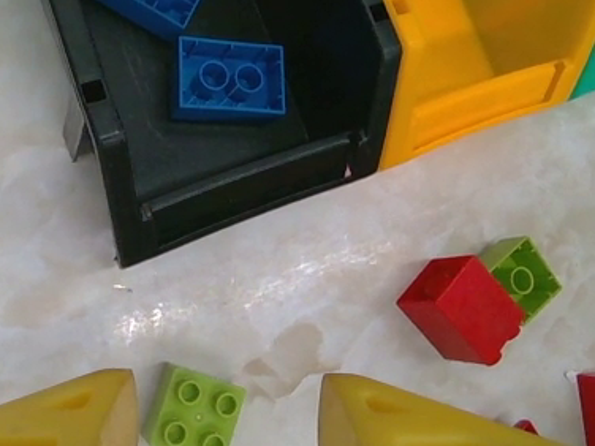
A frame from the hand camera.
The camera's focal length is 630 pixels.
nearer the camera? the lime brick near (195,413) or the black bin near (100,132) the black bin
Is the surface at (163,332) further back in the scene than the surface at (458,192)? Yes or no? no
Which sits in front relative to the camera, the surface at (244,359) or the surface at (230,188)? the surface at (230,188)
